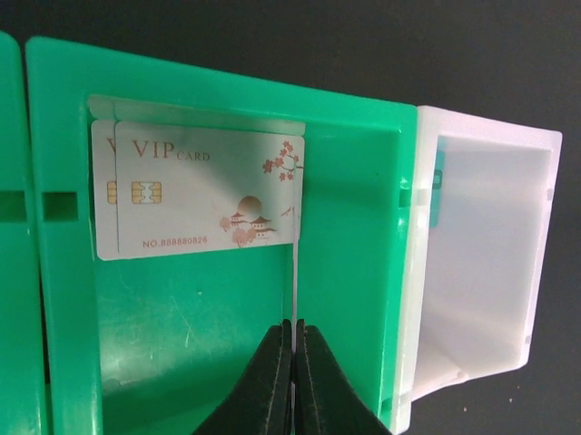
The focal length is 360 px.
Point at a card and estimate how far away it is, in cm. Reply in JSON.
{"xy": [201, 189], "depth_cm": 15.3}
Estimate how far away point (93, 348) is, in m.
0.09
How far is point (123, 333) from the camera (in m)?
0.16
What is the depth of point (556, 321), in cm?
42.4
